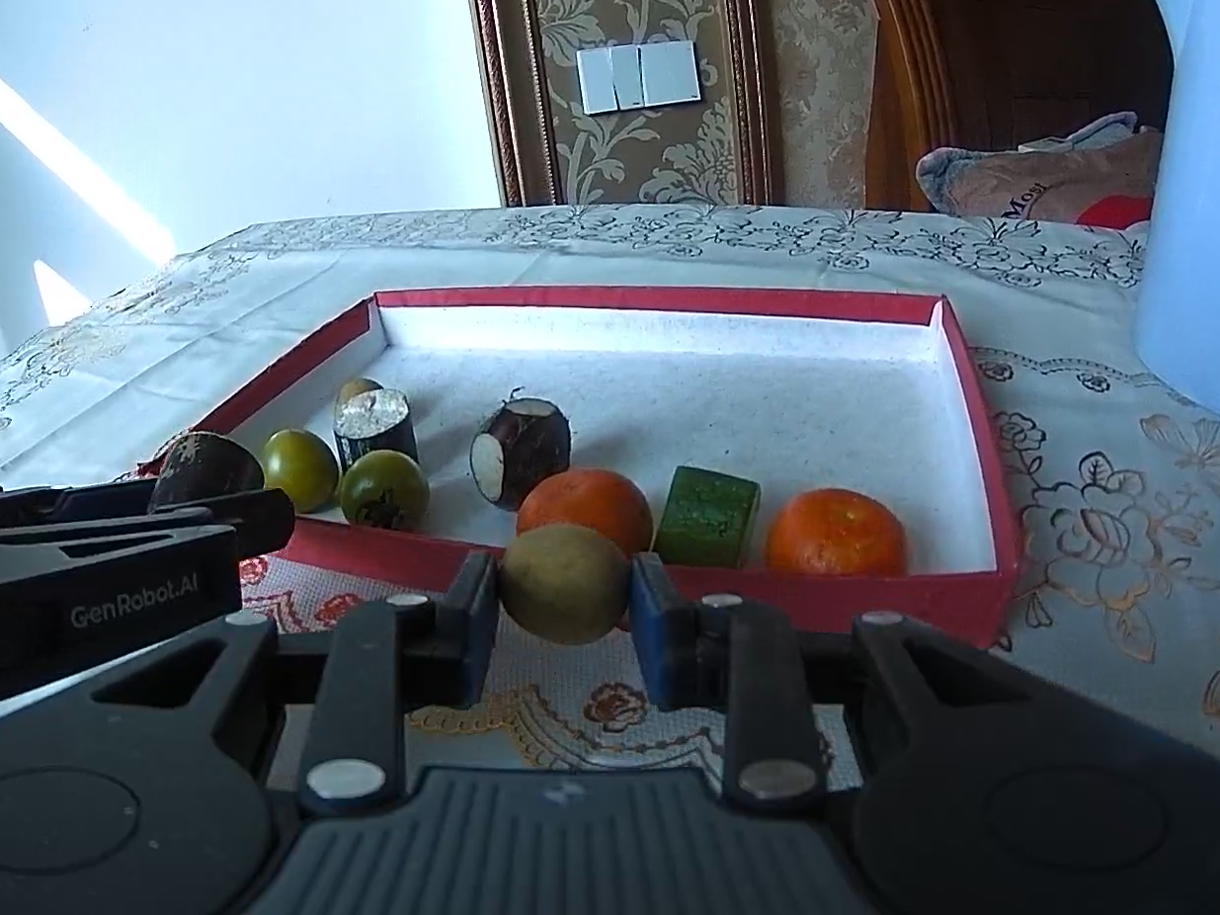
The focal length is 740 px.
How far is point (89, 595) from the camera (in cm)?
10.9
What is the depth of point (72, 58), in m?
0.78
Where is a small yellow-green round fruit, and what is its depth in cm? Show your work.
Location: (564, 576)
Edges: (564, 524), (564, 643)
Apparent size = 643 − 524 = 119 px
Actual size ≈ 2.3 cm
Depth = focal length × actual size ÷ apparent size = 740 × 2.3 ÷ 119 = 14.3 cm
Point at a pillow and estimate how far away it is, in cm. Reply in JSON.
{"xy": [1097, 175], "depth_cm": 88.9}
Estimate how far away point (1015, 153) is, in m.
0.99
